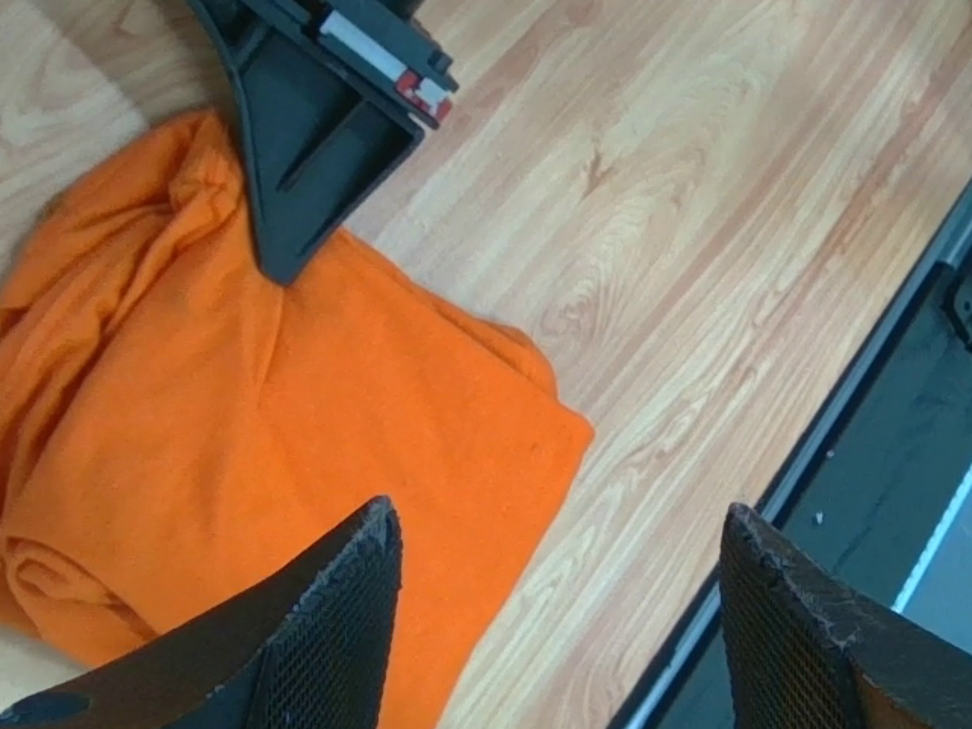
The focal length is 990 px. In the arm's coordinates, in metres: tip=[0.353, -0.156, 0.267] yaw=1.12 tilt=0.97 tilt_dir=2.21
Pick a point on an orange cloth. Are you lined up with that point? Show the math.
Orange cloth: at (208, 403)
Spot straight below the gripper: (181, 421)
Gap right in the picture ≈ 0.008 m
Gap up in the picture ≈ 0.006 m
Picture right, in the arm's axes = (cos(yaw), sin(yaw)) = (cos(1.12), sin(1.12)) = (0.436, 0.900)
Picture up, in the arm's axes = (-sin(yaw), cos(yaw)) = (-0.900, 0.436)
Move = gap right · picture right + gap up · picture up = 0.008 · (0.436, 0.900) + 0.006 · (-0.900, 0.436) = (-0.002, 0.010) m
Goal = tip + move = (0.353, -0.156) + (-0.002, 0.010) = (0.351, -0.146) m
Distance to move = √((-0.002)² + 0.010²) = 0.010 m
Lined up (within 0.02 m)? 0.010 < 0.02, so yes
